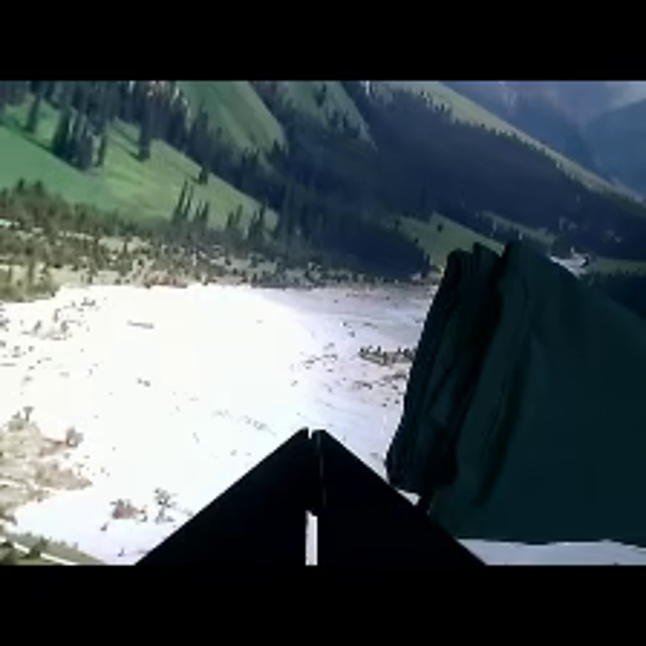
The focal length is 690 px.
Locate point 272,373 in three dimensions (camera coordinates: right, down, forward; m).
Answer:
(-0.018, 0.025, 0.431)

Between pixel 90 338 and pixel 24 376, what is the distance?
0.040m

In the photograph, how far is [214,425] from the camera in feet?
1.376

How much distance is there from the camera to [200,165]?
0.395 m

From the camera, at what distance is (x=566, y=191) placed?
505 mm

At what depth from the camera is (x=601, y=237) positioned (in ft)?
1.721

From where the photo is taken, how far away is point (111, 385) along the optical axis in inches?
15.49

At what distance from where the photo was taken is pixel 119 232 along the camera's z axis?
38.3 centimetres

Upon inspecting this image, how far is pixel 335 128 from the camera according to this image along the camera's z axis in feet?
1.395

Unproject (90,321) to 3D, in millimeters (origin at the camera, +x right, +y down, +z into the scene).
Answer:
(-117, -7, 384)

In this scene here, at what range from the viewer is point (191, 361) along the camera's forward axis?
16.13 inches

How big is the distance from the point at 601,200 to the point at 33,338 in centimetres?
41.0

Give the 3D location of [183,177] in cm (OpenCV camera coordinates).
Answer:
(-6.7, -8.9, 39.2)

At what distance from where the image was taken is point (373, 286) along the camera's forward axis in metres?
0.453

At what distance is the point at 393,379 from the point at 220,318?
5.07 inches

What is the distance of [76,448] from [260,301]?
0.136 m

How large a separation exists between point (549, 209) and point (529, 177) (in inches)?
1.17

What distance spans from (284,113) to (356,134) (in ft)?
0.162
